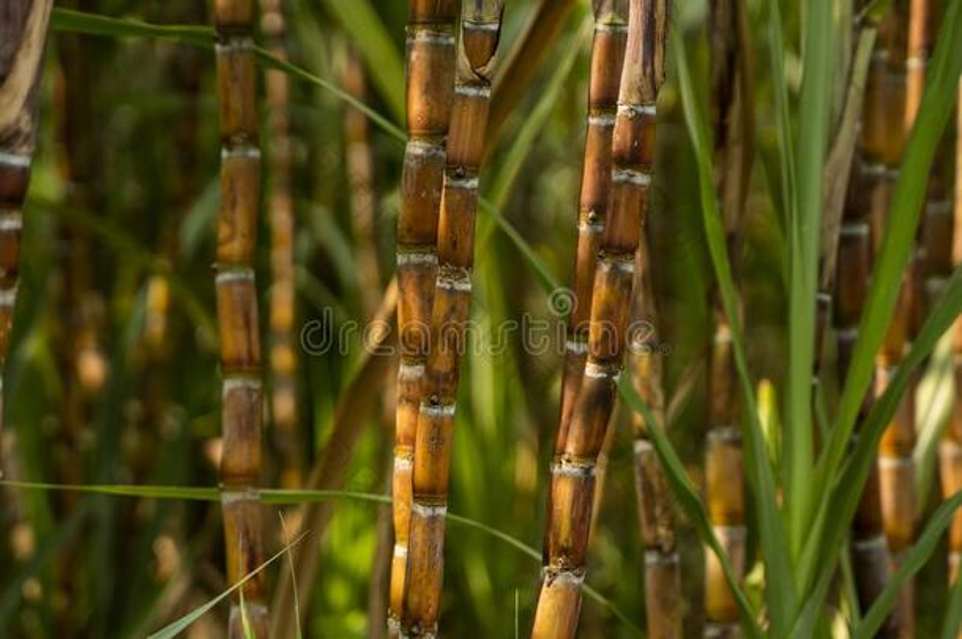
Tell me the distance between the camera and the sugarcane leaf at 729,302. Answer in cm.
Around 165 cm

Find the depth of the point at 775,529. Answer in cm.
Around 164 cm

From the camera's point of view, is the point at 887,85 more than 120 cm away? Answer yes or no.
Yes

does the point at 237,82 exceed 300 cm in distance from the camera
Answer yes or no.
No

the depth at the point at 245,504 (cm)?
Around 174 cm

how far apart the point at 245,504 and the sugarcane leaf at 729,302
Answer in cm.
Around 46 cm

